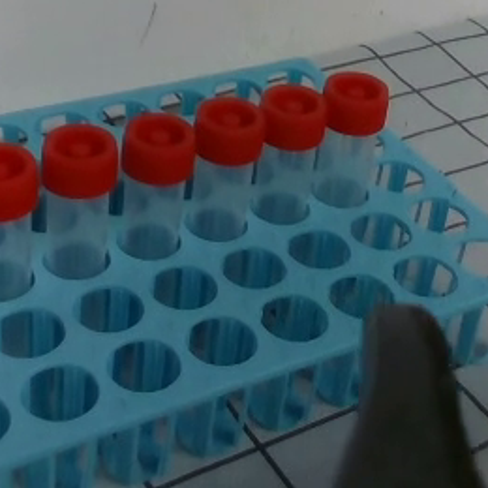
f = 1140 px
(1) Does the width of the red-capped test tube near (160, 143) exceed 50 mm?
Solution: no
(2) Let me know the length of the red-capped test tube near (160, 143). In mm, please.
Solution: 60 mm
